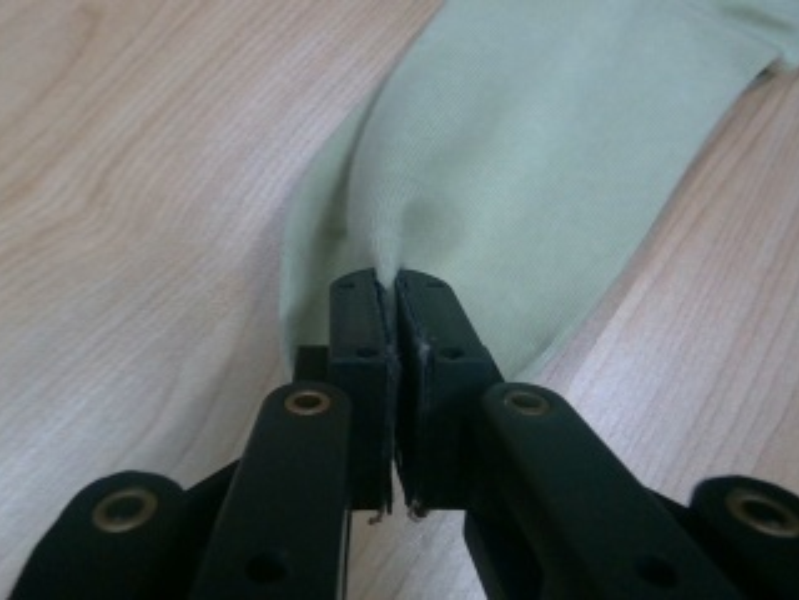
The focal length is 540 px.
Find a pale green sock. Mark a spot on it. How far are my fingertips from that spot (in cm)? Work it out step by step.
Where the fingertips would meet: pixel (380, 336), depth: about 11.4 cm
Pale green sock: pixel (490, 181), depth: about 13.4 cm
Ahead = object depth - fingertip depth = 13.4 - 11.4 = 2.0 cm
Right of the fingertips: about 2.9 cm
Down from the fingertips: about -3.7 cm
Straight-line distance = sqrt(ahead^2 + right^2 + down^2) = sqrt(2.0^2 + 2.9^2 + (-3.7)^2) = 5.1 cm
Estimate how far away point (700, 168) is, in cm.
14.9
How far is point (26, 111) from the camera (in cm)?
14.8
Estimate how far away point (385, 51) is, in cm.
15.9
